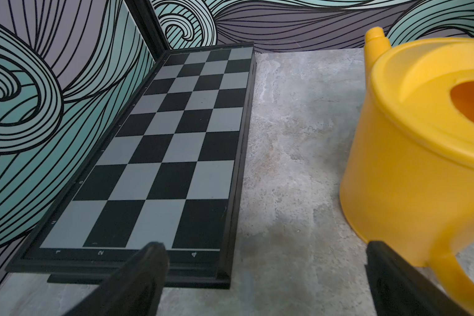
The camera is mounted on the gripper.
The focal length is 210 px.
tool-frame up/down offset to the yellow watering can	4.4cm up
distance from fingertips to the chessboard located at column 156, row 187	12.8cm
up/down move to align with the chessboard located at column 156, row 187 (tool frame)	3.3cm down
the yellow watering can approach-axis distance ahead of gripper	0.6cm
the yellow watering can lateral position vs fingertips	7.4cm right
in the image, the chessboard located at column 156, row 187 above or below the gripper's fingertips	above
